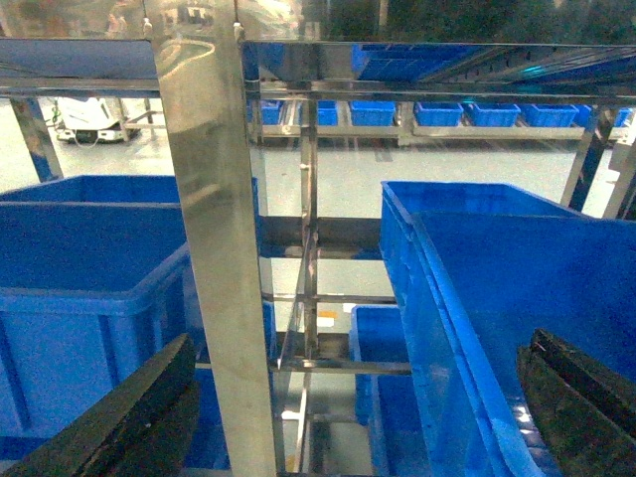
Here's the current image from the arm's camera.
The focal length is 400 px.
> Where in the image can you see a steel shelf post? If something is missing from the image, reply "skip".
column 214, row 247
